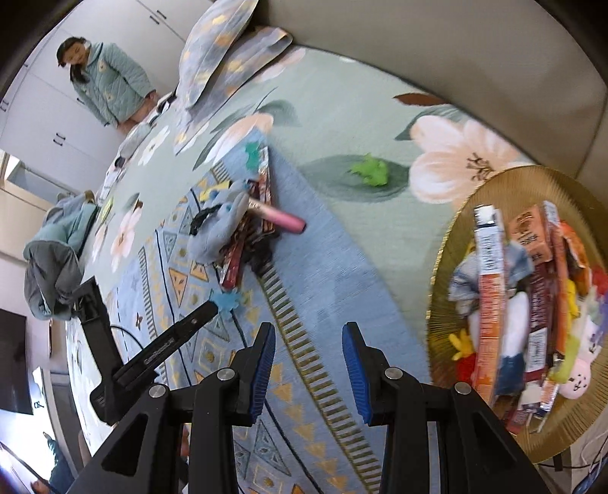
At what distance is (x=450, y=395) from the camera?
6.3 cm

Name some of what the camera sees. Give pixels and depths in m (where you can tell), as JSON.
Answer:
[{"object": "gold plate", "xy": [452, 243], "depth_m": 0.151}, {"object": "green jacket", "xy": [110, 84]}, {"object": "patterned cushion", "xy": [216, 42]}]

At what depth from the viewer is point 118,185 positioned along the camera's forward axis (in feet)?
2.358

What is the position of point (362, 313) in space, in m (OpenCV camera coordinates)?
(0.056, 0.045, 0.227)

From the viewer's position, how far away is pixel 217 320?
302mm

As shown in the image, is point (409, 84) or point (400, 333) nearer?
point (400, 333)

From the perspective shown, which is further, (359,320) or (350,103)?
(350,103)

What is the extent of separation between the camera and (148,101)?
88.2 cm

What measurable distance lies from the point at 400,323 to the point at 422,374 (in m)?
0.055

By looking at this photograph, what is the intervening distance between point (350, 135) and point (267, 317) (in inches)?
10.58

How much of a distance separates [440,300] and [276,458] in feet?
0.833

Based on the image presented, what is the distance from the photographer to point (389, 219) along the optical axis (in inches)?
9.48

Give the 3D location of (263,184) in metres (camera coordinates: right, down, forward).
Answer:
(-0.059, -0.116, 0.308)

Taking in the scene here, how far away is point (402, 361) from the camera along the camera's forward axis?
0.197 m

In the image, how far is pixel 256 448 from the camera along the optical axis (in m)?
0.227

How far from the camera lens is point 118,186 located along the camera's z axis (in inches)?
27.97

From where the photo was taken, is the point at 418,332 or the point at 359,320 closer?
the point at 418,332

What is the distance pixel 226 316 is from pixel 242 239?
0.104 meters
